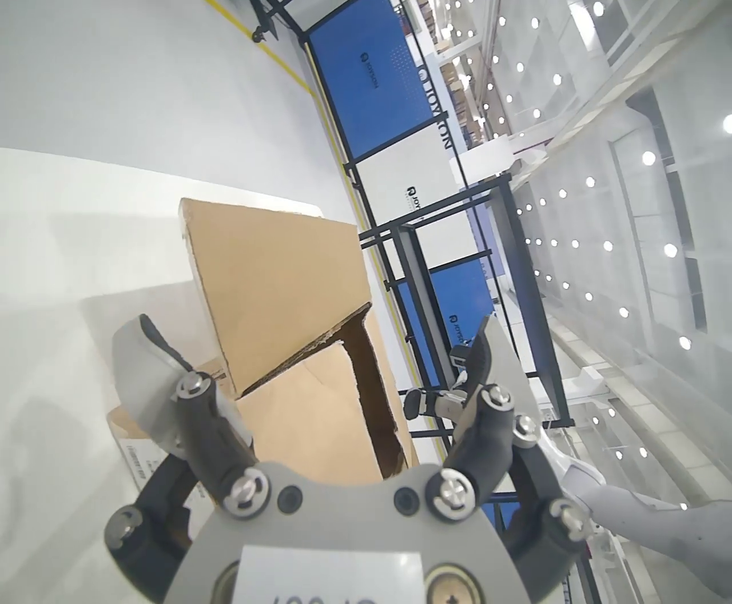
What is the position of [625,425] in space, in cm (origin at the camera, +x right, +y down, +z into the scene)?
(476.8, 204.7, 435.8)

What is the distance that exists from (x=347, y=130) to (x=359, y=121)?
0.156m

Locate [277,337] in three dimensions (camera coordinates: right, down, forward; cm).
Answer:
(-5.5, 2.3, 20.7)

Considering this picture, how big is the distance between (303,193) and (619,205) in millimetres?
5499

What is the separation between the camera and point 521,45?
3.797 meters

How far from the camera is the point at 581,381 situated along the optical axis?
473.7 cm

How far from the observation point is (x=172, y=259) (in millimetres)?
321

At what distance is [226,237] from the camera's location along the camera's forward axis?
0.567ft

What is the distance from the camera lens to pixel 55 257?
21.8 cm

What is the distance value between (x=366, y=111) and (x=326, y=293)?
3273 mm

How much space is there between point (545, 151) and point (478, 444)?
600.8 cm

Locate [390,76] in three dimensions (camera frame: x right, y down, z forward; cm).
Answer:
(41.6, -232.7, 265.8)

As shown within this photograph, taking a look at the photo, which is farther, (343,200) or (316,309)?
(343,200)

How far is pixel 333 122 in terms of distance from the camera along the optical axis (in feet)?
9.866

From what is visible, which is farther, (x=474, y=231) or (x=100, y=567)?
(x=474, y=231)

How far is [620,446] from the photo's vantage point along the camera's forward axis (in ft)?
14.124

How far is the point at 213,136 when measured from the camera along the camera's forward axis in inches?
53.03

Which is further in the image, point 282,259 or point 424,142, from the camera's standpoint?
point 424,142

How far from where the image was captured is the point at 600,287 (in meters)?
4.791

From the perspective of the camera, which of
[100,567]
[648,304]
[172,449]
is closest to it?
[172,449]

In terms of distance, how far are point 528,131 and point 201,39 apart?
15.855ft

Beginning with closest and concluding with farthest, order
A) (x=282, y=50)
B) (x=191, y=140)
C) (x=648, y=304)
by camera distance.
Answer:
(x=191, y=140) < (x=282, y=50) < (x=648, y=304)

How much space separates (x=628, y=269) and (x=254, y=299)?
6.450m
